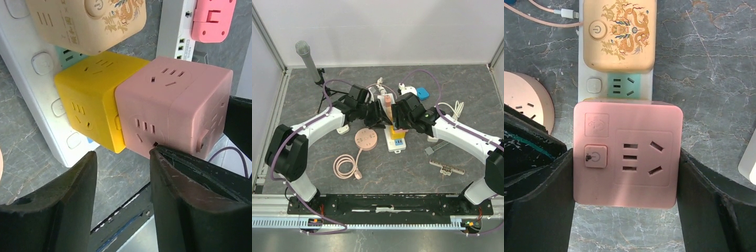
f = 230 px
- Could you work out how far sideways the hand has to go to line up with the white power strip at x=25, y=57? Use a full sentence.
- The lateral shift required before the jaws line up with the white power strip at x=25, y=57 is 7.0 centimeters left.
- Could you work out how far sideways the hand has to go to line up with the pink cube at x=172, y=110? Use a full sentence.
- The lateral shift required before the jaws line up with the pink cube at x=172, y=110 is 2.9 centimeters right.
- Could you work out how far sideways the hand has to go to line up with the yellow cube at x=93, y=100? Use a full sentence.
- The lateral shift required before the jaws line up with the yellow cube at x=93, y=100 is 2.0 centimeters left.
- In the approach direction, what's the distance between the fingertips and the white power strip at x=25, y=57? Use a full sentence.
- The along-axis distance from the fingertips to the white power strip at x=25, y=57 works out to 6.2 centimeters.
